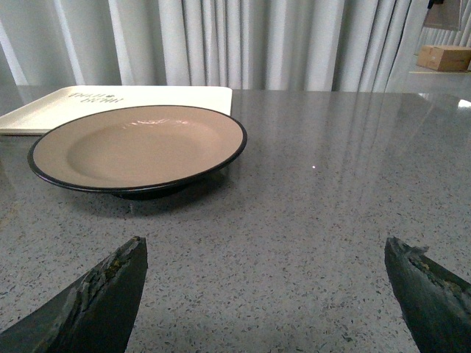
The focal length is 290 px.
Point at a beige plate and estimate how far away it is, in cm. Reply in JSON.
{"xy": [132, 151], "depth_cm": 35.5}
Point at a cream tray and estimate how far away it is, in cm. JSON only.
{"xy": [51, 110], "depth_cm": 54.4}
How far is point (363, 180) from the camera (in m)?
0.342
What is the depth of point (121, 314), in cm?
8.2
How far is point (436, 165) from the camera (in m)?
0.376
